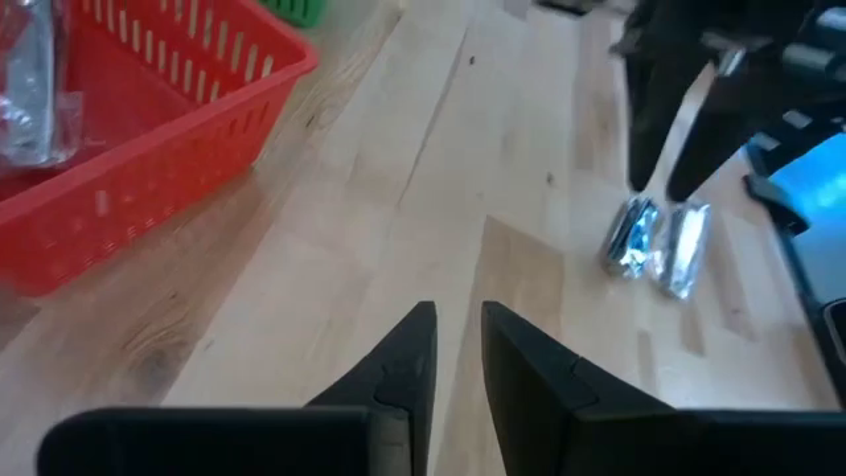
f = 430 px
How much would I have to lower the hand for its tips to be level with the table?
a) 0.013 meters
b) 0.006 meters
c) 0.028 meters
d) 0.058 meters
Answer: d)
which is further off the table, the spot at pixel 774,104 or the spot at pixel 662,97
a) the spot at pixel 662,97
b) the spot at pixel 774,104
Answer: b)
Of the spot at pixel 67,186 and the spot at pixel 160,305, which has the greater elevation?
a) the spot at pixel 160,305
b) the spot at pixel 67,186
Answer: b)
